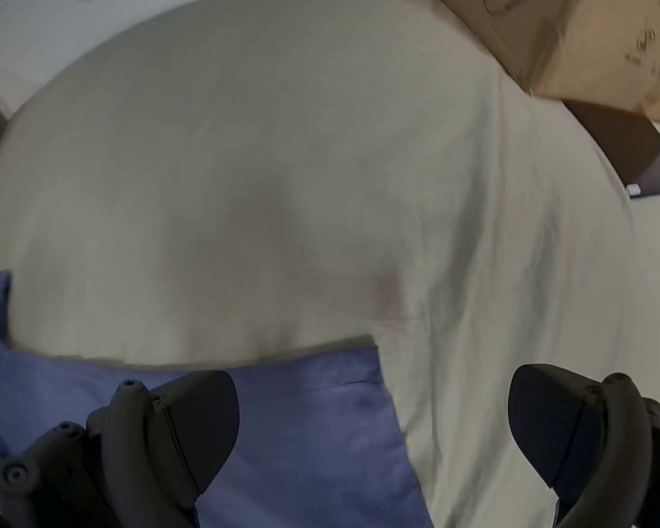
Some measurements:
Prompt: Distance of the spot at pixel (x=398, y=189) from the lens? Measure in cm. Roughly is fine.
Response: About 20 cm from the camera.

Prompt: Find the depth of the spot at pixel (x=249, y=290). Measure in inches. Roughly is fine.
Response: That's 7 in.

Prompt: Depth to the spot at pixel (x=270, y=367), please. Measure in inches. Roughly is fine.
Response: The depth is 6 in.

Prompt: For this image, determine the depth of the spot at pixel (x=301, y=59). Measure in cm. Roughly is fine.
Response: Maybe 26 cm.

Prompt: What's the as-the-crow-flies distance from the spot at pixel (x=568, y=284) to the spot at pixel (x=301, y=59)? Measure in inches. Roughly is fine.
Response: approx 13 in

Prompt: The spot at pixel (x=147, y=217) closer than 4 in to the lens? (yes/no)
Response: No

